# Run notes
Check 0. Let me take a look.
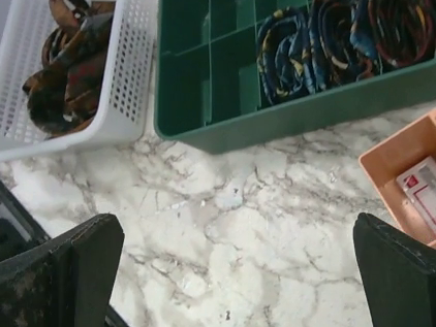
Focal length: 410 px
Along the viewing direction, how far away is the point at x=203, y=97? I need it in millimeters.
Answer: 517 mm
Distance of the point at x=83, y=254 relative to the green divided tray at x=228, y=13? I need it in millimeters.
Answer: 461 mm
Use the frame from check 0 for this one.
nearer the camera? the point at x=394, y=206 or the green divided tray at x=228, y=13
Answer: The point at x=394, y=206
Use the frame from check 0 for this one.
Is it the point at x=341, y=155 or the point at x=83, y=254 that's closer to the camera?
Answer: The point at x=83, y=254
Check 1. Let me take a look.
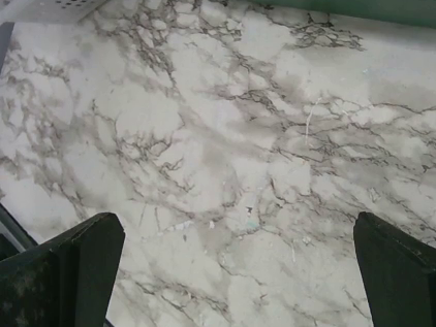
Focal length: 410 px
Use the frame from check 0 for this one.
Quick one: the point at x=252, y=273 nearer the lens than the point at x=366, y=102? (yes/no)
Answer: No
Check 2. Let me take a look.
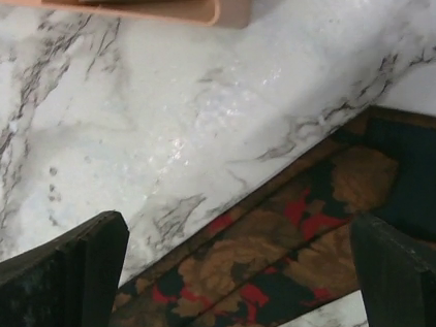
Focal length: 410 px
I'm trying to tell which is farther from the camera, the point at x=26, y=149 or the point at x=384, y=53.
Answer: The point at x=26, y=149
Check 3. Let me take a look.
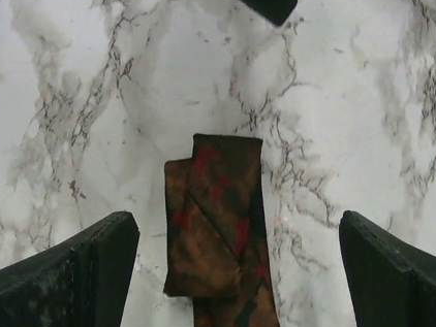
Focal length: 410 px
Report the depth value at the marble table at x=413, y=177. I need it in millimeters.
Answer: 226 mm
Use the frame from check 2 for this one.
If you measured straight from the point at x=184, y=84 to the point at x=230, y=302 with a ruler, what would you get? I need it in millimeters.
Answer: 127 mm
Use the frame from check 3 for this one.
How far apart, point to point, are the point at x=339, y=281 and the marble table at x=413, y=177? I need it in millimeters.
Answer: 76 mm
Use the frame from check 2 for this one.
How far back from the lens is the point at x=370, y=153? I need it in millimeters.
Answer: 183 mm
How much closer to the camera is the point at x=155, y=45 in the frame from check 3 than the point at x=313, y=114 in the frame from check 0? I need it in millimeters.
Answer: 103 mm
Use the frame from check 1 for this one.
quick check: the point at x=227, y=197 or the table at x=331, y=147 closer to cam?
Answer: The table at x=331, y=147
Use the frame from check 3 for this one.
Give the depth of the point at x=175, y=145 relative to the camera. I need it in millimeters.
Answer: 249 mm
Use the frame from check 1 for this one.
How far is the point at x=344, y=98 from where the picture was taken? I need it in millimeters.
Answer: 324 mm
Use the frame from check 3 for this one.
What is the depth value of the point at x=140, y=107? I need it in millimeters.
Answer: 262 mm
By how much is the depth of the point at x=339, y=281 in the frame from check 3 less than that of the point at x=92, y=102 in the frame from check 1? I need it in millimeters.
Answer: 315 mm
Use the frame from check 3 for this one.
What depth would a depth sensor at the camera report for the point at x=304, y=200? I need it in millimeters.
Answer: 228 mm
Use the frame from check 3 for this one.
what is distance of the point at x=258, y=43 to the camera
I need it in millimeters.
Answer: 273 mm
